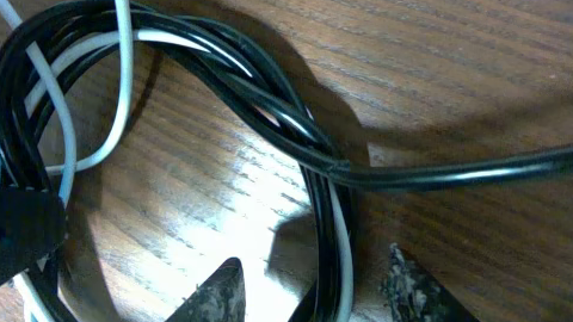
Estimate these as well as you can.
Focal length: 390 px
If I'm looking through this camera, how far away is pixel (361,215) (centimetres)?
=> Approximately 10 cm.
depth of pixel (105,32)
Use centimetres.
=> Approximately 11 cm.
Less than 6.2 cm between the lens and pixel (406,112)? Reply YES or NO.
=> NO.
